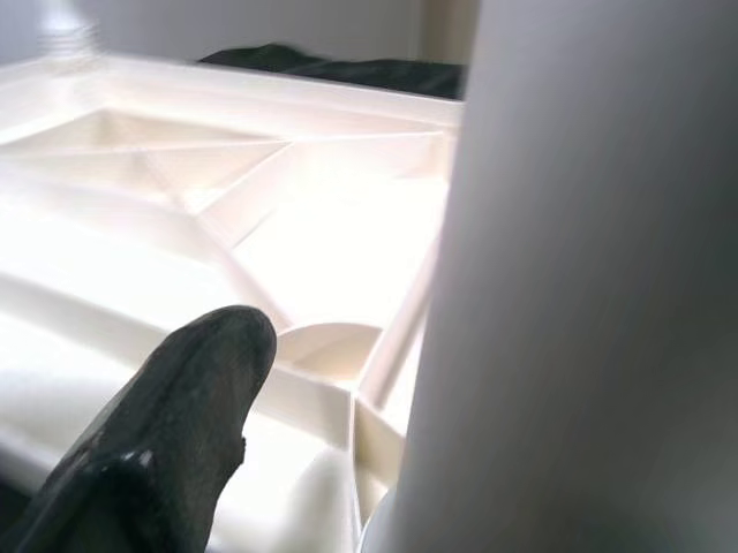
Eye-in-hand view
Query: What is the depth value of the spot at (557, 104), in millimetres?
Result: 53 millimetres
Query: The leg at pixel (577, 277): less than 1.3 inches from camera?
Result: no
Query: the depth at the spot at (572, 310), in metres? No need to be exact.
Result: 0.06 metres
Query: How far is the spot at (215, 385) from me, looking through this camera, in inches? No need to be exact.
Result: 3 inches
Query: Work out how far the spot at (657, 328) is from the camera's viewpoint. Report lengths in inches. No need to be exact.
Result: 2 inches
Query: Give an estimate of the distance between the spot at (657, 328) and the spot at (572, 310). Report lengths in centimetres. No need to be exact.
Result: 1 centimetre
